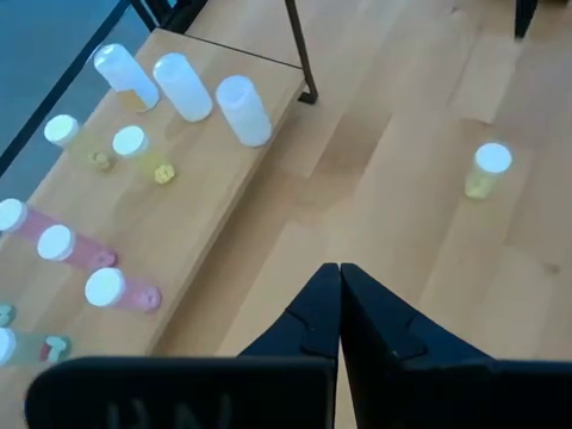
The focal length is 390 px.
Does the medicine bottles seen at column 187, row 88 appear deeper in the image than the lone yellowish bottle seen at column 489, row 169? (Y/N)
Y
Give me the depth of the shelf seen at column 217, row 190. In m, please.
Its depth is about 0.352 meters.
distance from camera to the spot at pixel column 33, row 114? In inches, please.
About 67.9 inches from the camera.
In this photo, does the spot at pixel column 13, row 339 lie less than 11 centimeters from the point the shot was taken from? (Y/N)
N
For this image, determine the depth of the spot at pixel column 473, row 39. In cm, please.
40.8 centimeters.
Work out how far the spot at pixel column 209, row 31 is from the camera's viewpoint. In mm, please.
Approximately 487 millimeters.
